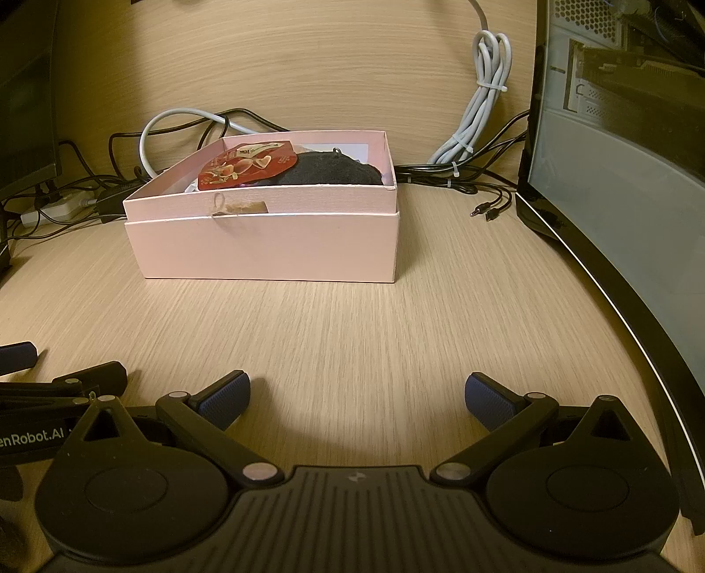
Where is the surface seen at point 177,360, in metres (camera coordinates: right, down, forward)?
(-0.105, 0.037, 0.165)

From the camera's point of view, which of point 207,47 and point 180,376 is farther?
point 207,47

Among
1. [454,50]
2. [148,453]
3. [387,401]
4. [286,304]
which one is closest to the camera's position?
[148,453]

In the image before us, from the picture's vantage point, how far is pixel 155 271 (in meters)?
0.226

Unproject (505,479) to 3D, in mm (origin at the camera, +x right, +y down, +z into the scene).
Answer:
(28, 36, 54)

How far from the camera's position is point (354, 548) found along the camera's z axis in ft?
0.131

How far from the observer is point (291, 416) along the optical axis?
0.465 ft

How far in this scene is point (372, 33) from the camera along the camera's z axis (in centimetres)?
31.6

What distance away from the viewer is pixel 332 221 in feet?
0.645

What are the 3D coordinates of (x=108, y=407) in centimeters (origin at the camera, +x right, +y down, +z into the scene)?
(-7.0, 3.1, 6.7)

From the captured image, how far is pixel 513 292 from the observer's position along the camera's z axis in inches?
8.56

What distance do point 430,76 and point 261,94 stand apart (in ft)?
0.714

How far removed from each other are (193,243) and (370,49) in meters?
0.320

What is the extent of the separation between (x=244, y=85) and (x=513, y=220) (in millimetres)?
374

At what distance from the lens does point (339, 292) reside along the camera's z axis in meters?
0.214

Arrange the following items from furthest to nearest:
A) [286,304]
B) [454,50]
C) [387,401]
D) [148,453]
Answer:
[454,50] > [286,304] > [387,401] > [148,453]

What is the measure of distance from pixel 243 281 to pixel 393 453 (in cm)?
15.8

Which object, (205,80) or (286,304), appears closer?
(286,304)

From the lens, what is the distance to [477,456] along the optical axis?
0.063 m

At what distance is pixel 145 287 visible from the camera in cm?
22.1

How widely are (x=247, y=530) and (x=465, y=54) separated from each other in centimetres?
46.5

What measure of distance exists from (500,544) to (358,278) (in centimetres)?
19.2
